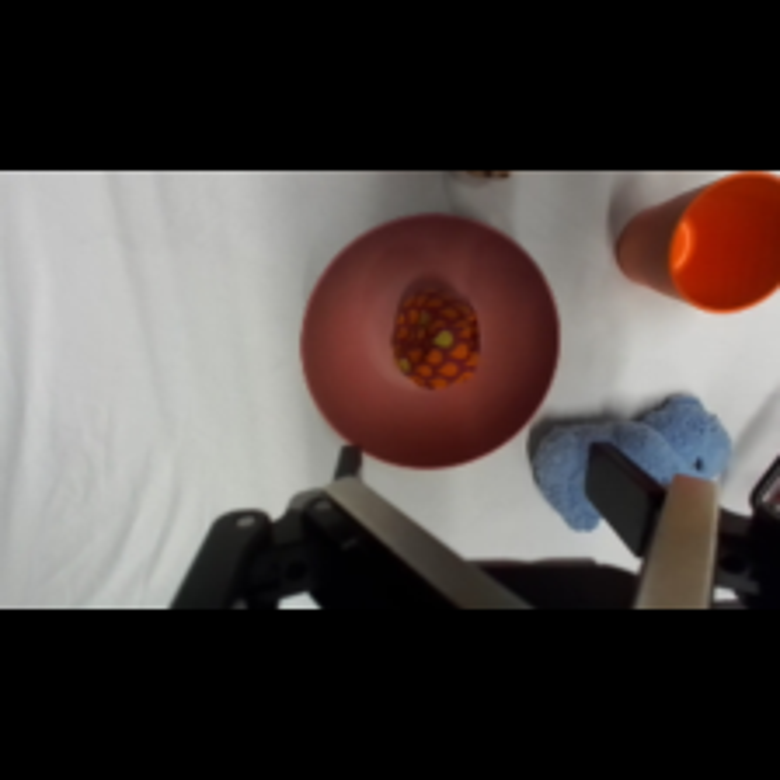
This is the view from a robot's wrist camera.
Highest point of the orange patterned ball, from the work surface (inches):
2
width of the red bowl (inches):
7
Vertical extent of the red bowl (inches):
2
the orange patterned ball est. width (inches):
2
